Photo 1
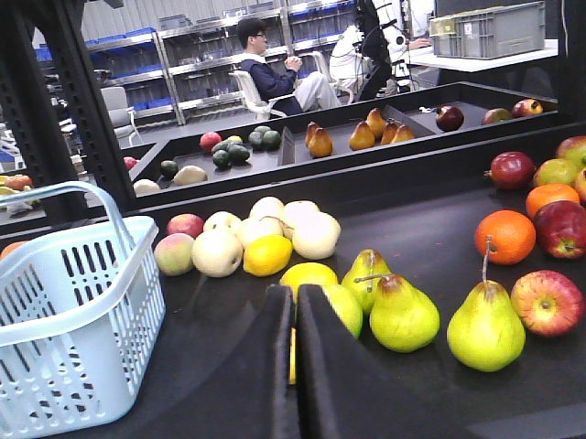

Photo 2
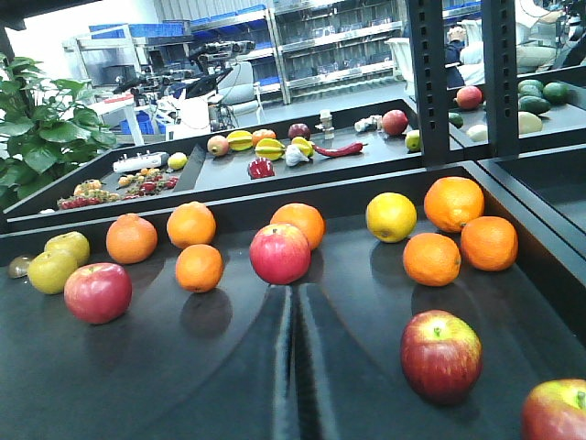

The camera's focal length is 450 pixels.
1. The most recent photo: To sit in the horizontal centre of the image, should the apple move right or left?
left
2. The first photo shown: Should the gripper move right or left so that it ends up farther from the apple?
left
